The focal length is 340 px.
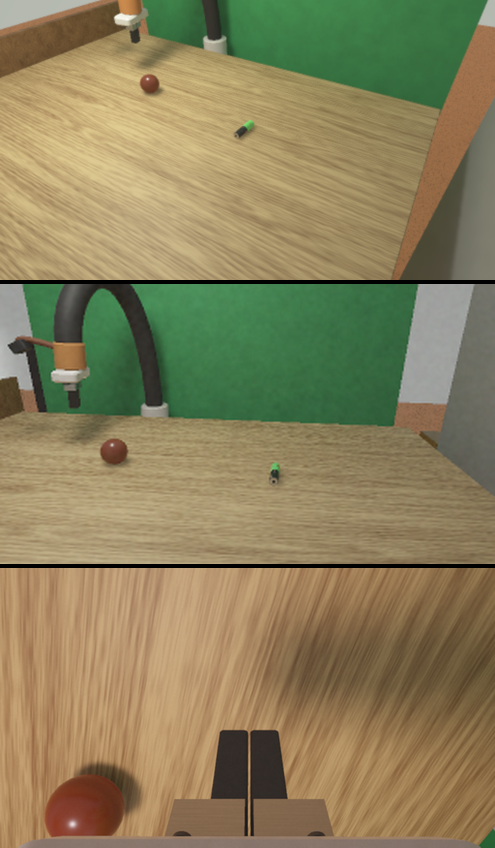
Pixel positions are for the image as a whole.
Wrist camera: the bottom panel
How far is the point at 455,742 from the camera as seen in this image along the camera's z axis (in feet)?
0.86

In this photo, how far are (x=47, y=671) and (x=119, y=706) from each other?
0.06 meters

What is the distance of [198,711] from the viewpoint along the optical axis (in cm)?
25.6

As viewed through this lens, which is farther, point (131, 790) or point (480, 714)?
point (131, 790)

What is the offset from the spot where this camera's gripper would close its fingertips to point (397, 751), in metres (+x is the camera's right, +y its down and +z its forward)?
(0.118, 0.017, 0.113)

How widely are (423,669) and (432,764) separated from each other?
0.08m

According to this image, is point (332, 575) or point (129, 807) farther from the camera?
point (129, 807)

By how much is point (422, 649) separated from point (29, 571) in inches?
10.37

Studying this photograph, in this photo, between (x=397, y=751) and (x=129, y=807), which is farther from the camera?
(x=129, y=807)

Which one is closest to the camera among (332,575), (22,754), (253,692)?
(332,575)

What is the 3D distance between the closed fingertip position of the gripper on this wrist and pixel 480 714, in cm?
19.8

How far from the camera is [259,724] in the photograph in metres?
0.26

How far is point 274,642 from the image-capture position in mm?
231

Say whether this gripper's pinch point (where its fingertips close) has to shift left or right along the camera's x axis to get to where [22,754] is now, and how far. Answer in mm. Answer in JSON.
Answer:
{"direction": "left", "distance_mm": 186}

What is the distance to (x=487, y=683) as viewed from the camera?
0.24m

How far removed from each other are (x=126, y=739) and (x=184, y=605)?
117 millimetres

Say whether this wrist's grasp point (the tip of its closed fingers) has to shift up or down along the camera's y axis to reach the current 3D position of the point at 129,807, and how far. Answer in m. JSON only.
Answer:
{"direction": "down", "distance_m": 0.071}

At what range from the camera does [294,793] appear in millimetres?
288

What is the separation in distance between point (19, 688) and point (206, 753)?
14.8 centimetres

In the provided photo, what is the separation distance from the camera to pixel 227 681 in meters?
0.24

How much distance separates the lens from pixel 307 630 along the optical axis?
0.23 metres

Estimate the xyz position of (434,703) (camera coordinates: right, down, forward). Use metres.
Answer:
(0.137, -0.004, 0.248)

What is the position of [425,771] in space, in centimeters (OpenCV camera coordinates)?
(14.5, 5.2, 27.5)

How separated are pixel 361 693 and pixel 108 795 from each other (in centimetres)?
20.3

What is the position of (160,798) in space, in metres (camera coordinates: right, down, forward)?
(-0.076, 0.079, 0.295)

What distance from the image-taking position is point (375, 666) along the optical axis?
0.777 ft

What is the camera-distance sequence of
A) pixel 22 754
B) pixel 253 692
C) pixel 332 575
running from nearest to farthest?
1. pixel 332 575
2. pixel 253 692
3. pixel 22 754
